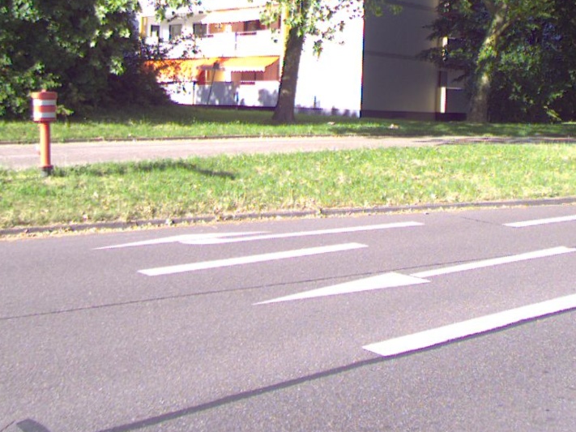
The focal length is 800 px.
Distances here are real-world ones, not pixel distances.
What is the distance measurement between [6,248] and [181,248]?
6.11 feet

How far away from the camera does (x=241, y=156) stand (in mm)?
14777

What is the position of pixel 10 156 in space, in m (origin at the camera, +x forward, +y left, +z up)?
(14.06, 4.90, 1.01)

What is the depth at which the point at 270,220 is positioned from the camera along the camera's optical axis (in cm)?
1107

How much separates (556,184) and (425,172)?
96.5 inches

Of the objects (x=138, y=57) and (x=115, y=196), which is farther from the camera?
(x=138, y=57)

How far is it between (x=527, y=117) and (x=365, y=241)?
27.5 metres

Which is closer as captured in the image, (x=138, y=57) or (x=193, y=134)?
(x=193, y=134)

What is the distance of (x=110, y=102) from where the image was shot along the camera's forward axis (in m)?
21.3

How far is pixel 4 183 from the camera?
36.0 feet

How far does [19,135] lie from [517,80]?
946 inches

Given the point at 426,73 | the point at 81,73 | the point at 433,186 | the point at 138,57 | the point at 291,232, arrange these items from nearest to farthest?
1. the point at 291,232
2. the point at 433,186
3. the point at 81,73
4. the point at 138,57
5. the point at 426,73

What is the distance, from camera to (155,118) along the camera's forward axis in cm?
2107

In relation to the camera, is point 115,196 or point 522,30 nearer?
point 115,196

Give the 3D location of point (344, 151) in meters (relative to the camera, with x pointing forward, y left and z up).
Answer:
(16.18, -1.14, 1.25)

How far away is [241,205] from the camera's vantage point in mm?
11408

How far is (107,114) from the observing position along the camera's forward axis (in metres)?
20.1

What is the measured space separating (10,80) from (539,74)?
78.2 feet

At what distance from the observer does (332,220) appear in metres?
11.1

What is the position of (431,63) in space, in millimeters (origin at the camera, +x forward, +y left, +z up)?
(44825, -8041, 8258)

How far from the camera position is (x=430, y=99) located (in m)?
45.1

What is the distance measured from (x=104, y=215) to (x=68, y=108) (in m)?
9.04

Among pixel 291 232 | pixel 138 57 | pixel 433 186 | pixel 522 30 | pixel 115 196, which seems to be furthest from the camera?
pixel 522 30
